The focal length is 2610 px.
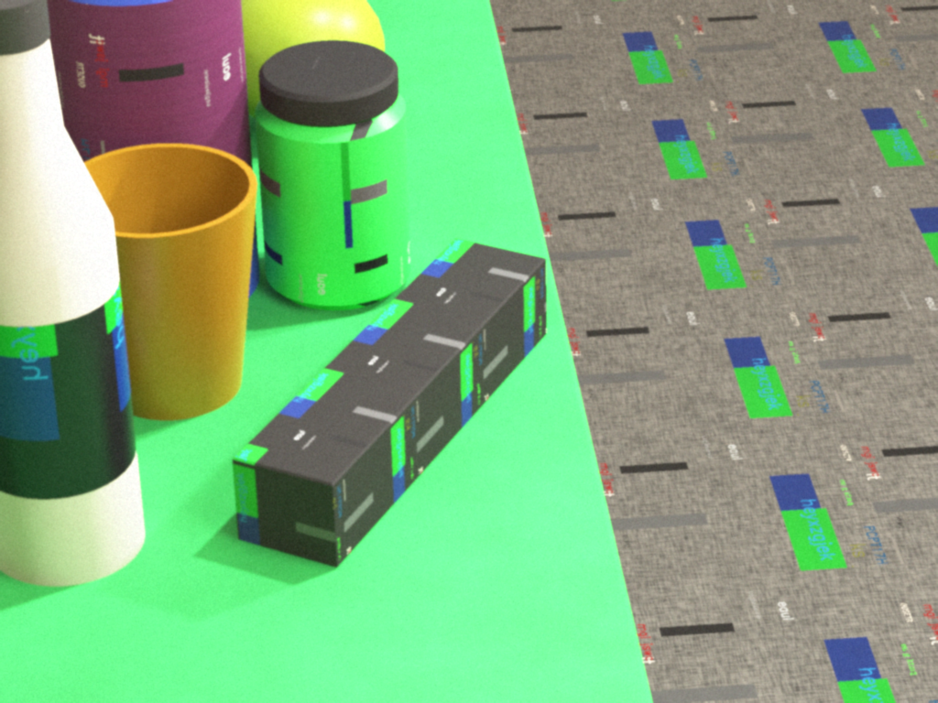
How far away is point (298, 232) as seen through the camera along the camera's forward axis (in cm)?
114.2

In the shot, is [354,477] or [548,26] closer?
[354,477]

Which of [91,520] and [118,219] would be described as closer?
[91,520]

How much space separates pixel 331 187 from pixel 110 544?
211 mm

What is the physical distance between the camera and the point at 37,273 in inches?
36.30

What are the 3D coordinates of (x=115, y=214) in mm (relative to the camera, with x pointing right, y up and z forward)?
(-149, 58, 1102)

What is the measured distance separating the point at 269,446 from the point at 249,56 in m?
0.329

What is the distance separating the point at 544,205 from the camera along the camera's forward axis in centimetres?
301.6

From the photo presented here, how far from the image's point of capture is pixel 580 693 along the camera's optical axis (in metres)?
0.932

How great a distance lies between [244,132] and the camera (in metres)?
1.140

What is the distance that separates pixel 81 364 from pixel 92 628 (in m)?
0.101

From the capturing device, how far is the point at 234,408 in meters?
1.097

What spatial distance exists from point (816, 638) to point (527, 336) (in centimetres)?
125.3

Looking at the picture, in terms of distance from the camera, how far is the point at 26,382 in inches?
37.19

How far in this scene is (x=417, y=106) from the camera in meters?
1.340

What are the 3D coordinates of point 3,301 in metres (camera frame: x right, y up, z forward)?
(-0.165, 0.018, 0.928)

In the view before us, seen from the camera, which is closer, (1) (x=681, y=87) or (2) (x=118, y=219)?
(2) (x=118, y=219)
